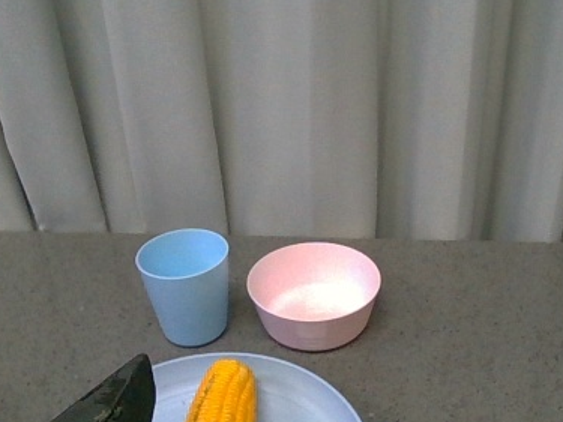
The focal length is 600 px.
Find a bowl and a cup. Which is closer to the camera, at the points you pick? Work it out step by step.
Bowl: at (314, 289), depth ≈ 58.7 cm
Cup: at (200, 317), depth ≈ 50.8 cm
Comparison: 50.8 < 58.7
Closer to the camera: cup
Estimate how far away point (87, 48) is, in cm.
60.3
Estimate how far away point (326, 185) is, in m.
0.651
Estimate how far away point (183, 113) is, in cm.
61.2
